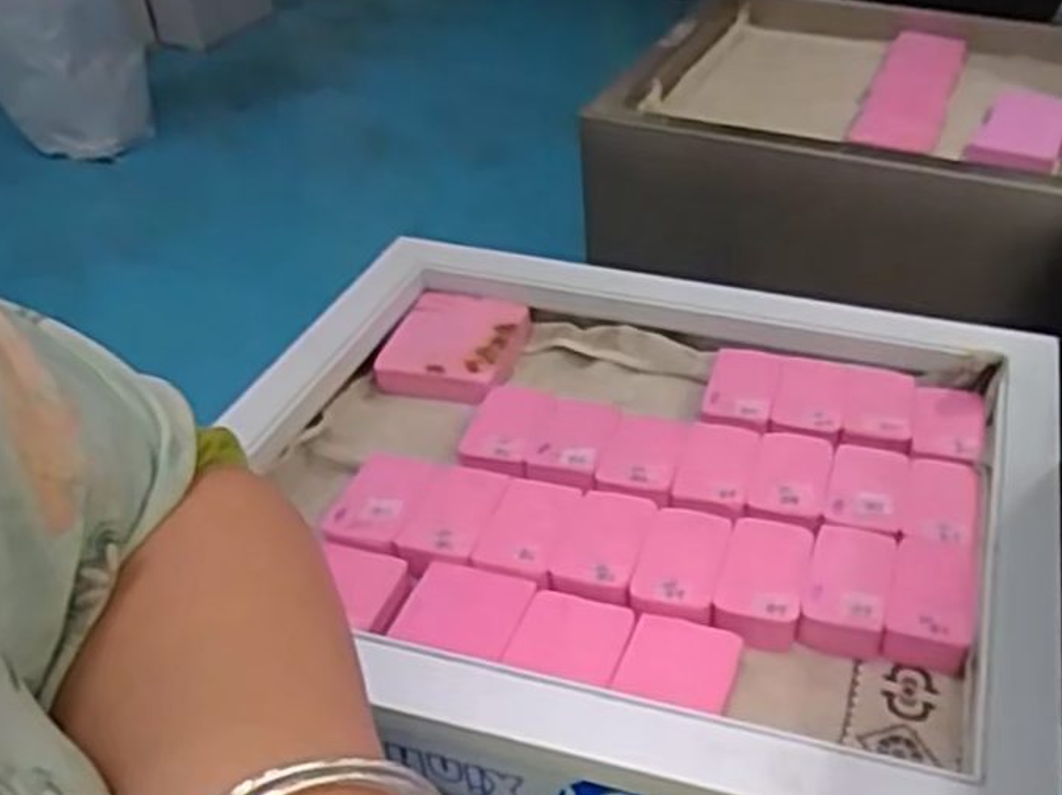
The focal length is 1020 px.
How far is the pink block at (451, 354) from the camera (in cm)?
74.9
